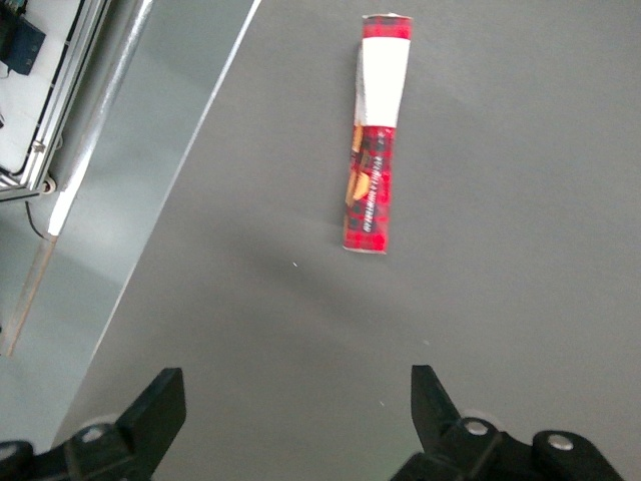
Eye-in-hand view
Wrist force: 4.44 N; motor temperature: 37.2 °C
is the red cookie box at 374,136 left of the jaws Nope
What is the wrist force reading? 4.44 N
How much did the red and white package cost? Can't tell from the photo.
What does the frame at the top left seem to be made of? Metal, probably aluminium.
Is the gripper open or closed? Open.
